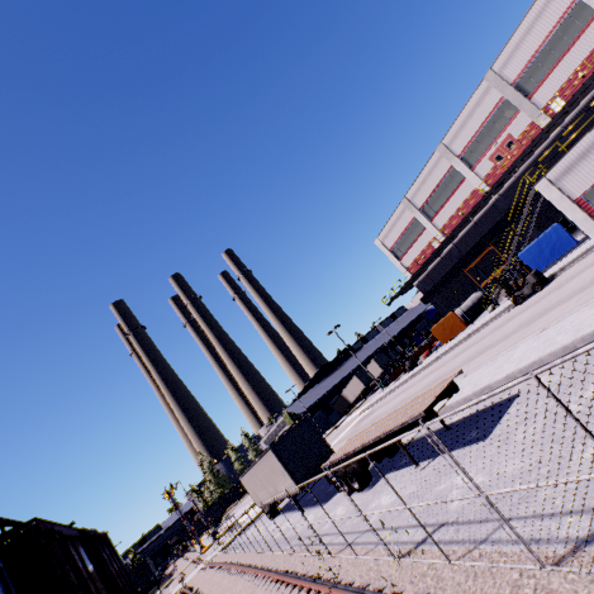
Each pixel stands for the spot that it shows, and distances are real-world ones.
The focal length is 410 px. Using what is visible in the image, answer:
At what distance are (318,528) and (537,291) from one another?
1831 cm

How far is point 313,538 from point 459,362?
14138 millimetres

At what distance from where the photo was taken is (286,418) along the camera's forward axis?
82.8 meters

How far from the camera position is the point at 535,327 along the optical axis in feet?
55.3

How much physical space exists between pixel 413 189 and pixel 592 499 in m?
41.6

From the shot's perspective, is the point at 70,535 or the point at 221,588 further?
the point at 221,588

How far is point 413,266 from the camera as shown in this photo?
160ft

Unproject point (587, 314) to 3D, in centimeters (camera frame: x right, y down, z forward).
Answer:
(874, 50, 1146)

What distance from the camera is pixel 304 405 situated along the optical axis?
7822 cm

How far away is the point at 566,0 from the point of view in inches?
981

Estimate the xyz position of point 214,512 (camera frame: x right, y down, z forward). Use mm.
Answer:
(-13870, 37331, 77533)

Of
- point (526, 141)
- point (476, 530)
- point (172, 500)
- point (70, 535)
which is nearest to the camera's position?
point (476, 530)

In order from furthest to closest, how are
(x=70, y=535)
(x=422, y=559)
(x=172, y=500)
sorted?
(x=172, y=500)
(x=70, y=535)
(x=422, y=559)

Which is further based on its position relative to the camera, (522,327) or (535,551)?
(522,327)

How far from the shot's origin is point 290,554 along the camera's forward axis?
16176mm

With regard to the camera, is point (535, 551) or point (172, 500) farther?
point (172, 500)

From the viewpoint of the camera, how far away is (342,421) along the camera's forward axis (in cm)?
6878

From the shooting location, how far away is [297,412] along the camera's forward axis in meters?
77.4

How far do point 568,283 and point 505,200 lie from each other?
19136 mm

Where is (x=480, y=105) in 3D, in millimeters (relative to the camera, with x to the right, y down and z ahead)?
(16377, -17073, 33041)

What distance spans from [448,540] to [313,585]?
466 centimetres

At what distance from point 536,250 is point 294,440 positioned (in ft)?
69.1

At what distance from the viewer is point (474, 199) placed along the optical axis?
34.4 metres
